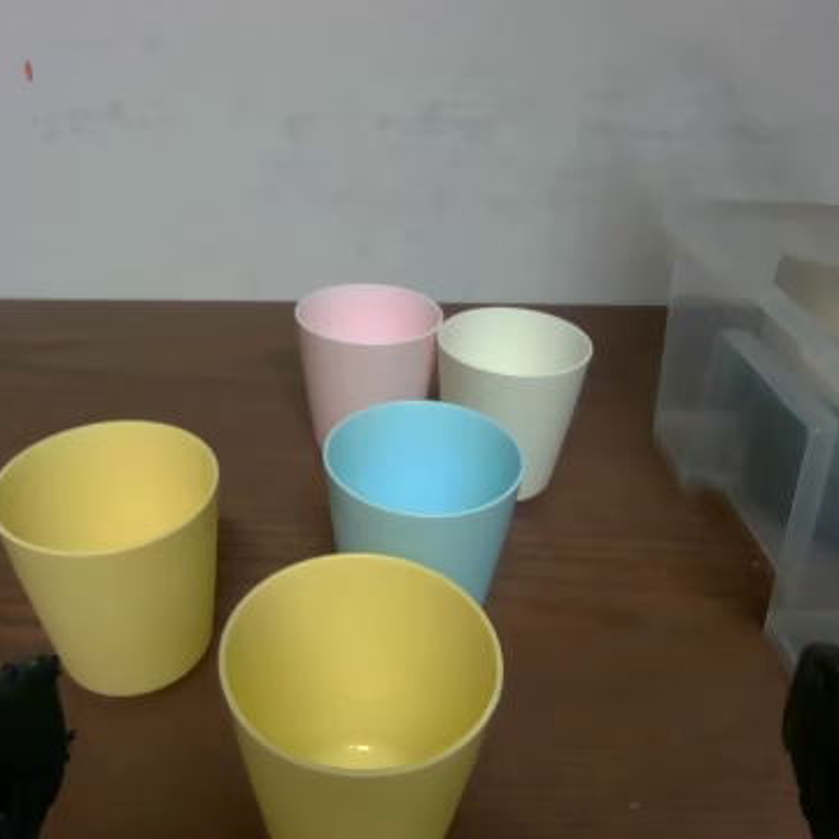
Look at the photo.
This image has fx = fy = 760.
Q1. The yellow cup at (103, 502) — real length? Give it in m. A rough figure will do. Leave out the unit.
A1. 0.10

Q2. is the yellow cup at (103, 502) thinner than 0.099 m across
A2. Yes.

